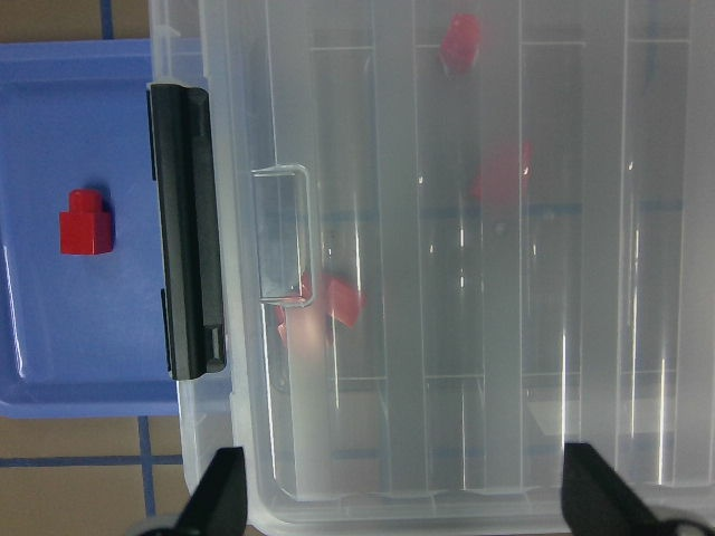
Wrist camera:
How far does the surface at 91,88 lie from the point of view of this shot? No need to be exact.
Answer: It's 46 cm away.
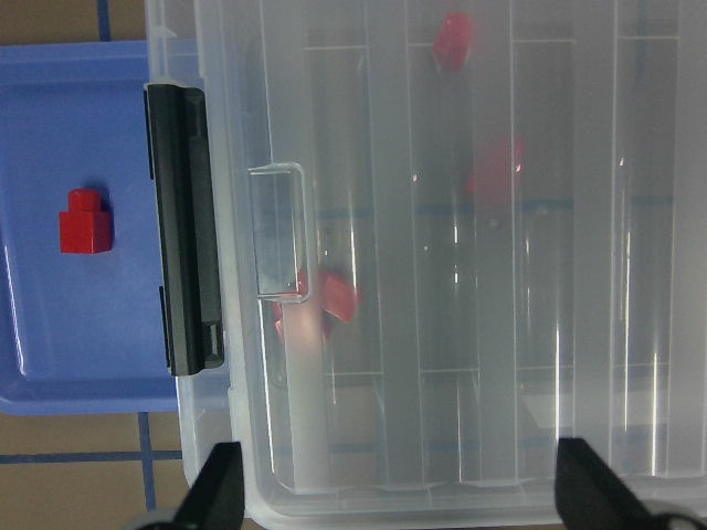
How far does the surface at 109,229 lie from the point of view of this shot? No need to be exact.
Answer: It's 47 cm away.
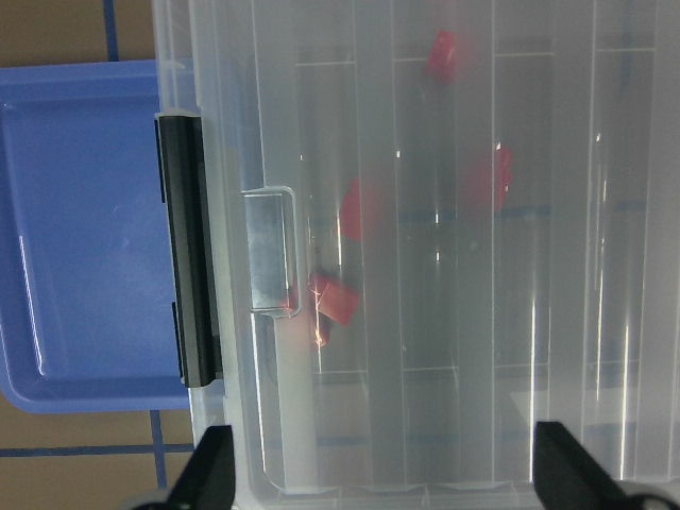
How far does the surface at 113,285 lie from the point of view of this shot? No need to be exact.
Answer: It's 49 cm away.
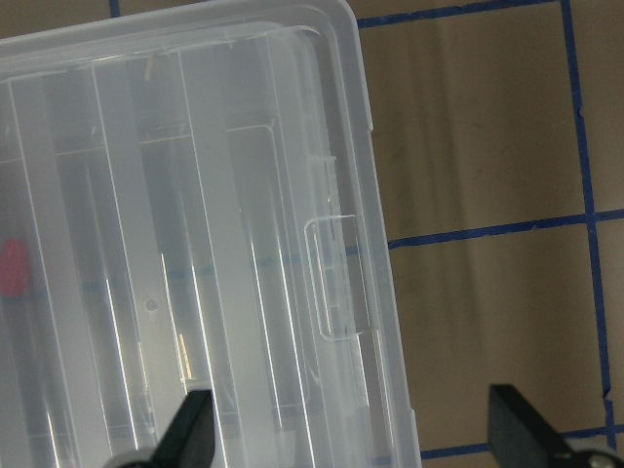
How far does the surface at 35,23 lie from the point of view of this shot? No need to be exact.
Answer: It's 48 cm away.
